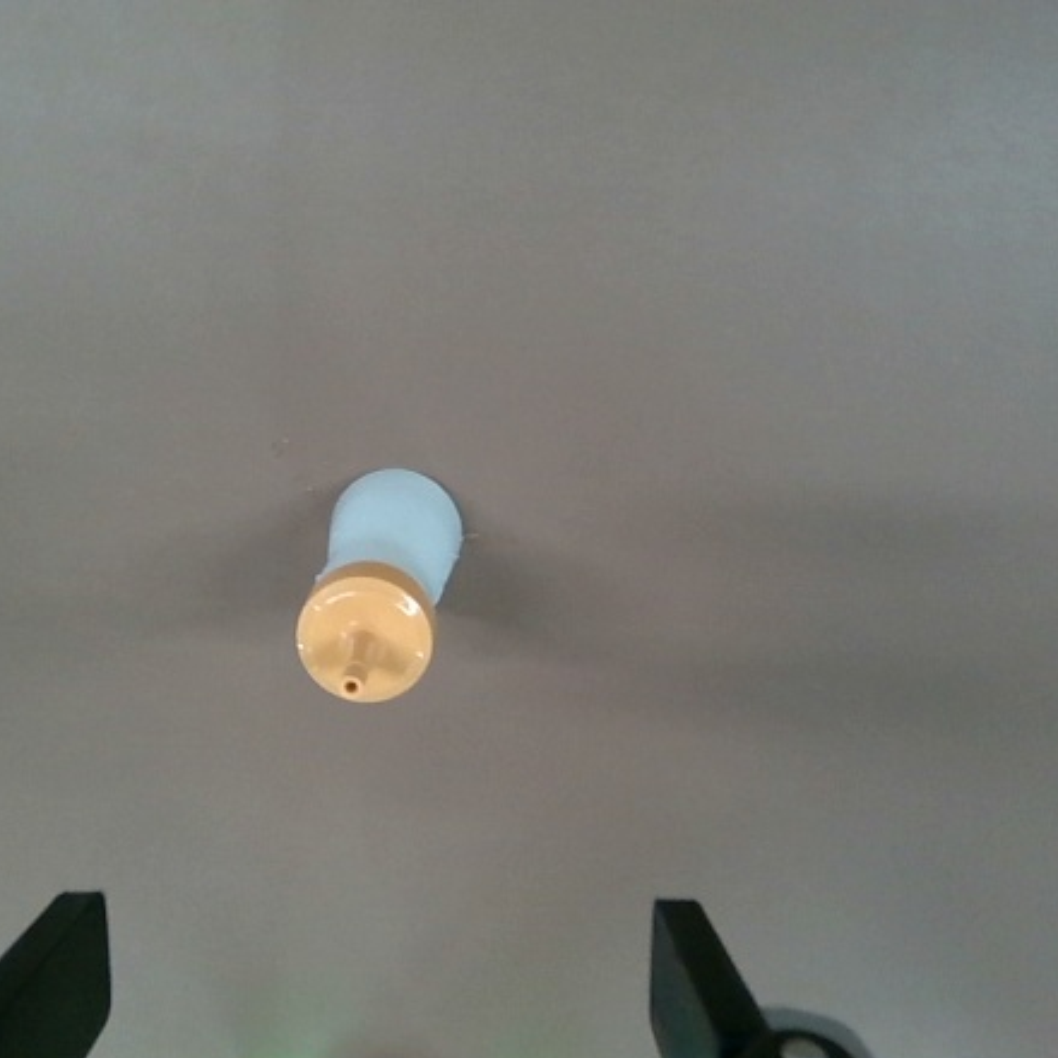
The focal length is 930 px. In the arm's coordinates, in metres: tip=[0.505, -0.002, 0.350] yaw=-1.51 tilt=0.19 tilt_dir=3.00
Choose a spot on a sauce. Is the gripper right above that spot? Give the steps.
Sauce: pixel (376, 604)
Where the gripper would land: (445, 500)
Offset right in the image ≈ -0.022 m
Offset up in the image ≈ -0.010 m
Image right, in the arm's axes = (cos(yaw), sin(yaw)) = (cos(-1.51), sin(-1.51)) = (0.061, -0.998)
Image up, in the arm's axes = (-sin(yaw), cos(yaw)) = (0.998, 0.061)
Move = offset right × image right + offset up × image up = -0.022 × (0.061, -0.998) + (-0.010) × (0.998, 0.061) = (-0.011, 0.021) m
Goal = tip + move = (0.505, -0.002) + (-0.011, 0.021) = (0.494, 0.019) m
Length of the move = √((-0.011)² + 0.021²) = 0.024 m
Lined up (within 0.02 m)? 0.024 ≥ 0.02, so no
